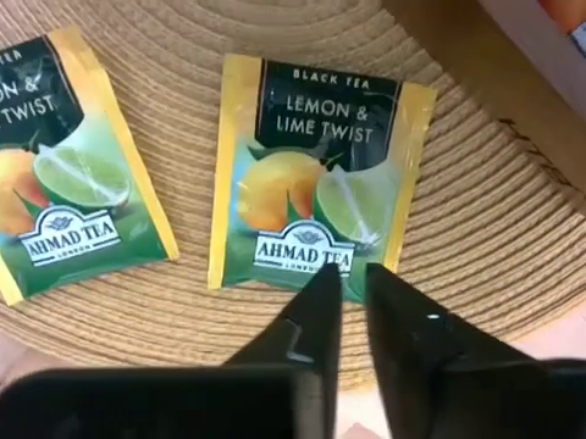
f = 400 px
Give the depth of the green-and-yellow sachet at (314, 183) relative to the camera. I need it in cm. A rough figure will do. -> The range from the camera to the green-and-yellow sachet at (314, 183) is 13 cm.
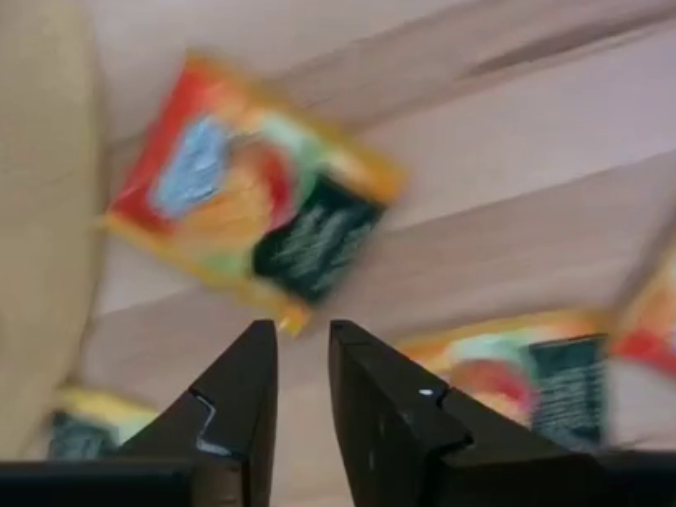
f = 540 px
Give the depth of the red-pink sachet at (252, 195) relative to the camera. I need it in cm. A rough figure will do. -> The range from the camera to the red-pink sachet at (252, 195) is 17 cm.
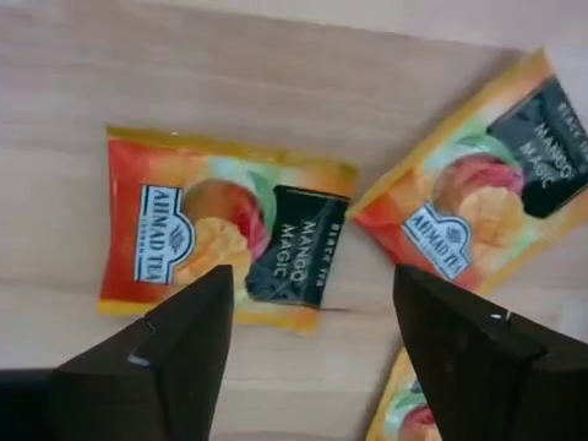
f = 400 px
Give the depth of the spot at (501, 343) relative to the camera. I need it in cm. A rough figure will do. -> The range from the camera to the spot at (501, 343) is 7 cm.
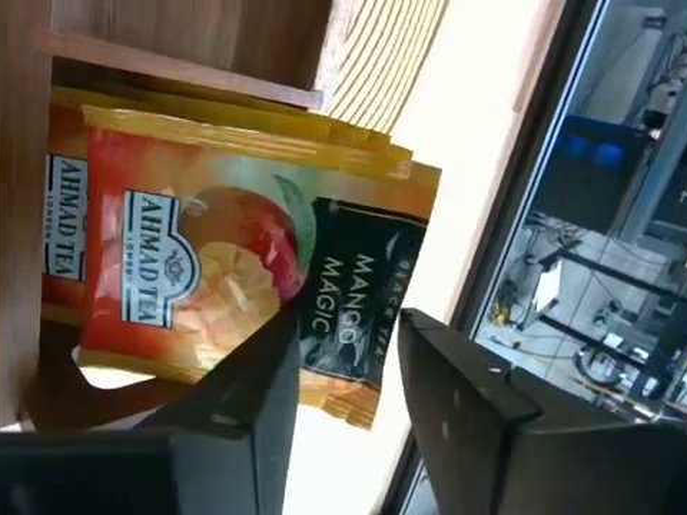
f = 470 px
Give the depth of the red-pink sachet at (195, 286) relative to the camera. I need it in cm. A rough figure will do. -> The range from the camera to the red-pink sachet at (195, 286) is 10 cm.
